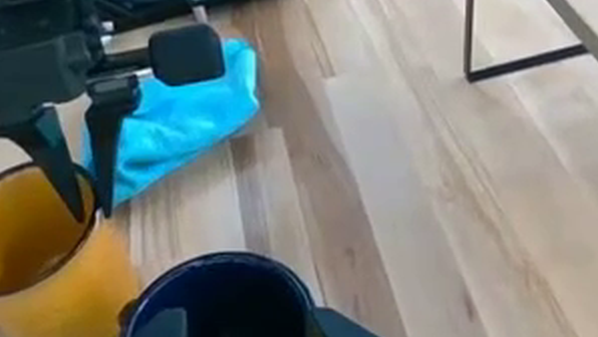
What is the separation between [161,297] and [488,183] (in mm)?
251

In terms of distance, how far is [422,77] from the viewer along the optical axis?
0.570 meters

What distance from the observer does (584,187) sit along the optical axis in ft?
1.508

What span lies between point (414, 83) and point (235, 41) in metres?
0.166

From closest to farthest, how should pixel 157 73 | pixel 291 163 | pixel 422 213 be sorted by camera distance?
pixel 157 73
pixel 422 213
pixel 291 163

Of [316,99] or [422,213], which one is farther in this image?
[316,99]

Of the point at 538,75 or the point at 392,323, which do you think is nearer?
the point at 392,323

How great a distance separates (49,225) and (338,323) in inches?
14.79

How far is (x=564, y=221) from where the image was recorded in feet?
1.456

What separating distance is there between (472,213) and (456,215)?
0.010m

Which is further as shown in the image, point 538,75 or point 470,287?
point 538,75

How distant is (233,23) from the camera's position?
0.683 metres

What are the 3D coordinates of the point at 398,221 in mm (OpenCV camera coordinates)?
(66, 37, 464)

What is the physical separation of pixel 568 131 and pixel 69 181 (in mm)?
348

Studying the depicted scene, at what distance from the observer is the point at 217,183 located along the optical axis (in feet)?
1.702

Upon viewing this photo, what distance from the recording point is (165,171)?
0.518m

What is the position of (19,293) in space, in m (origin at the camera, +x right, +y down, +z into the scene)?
(-0.161, 0.072, 0.352)

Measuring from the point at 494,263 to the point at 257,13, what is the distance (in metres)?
0.380

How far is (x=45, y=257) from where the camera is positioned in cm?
43.2

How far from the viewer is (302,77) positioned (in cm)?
59.9

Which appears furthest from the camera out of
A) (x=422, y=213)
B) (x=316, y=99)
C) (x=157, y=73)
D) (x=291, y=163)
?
(x=316, y=99)

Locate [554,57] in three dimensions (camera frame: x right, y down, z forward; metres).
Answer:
(0.196, -0.085, 0.556)

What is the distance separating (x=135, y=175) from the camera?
50.3 cm
